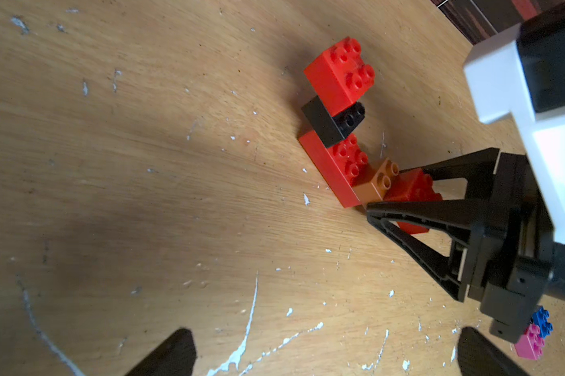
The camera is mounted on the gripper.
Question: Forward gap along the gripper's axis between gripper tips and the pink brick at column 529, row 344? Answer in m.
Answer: 0.150 m along the approach axis.

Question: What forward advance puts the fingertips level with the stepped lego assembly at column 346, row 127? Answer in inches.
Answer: 4.6 in.

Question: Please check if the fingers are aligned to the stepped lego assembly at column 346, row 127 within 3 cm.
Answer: no

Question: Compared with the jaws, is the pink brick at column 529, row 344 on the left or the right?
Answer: Right, no doubt.

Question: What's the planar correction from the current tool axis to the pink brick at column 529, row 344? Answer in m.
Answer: It's 0.256 m right and 0.220 m down.

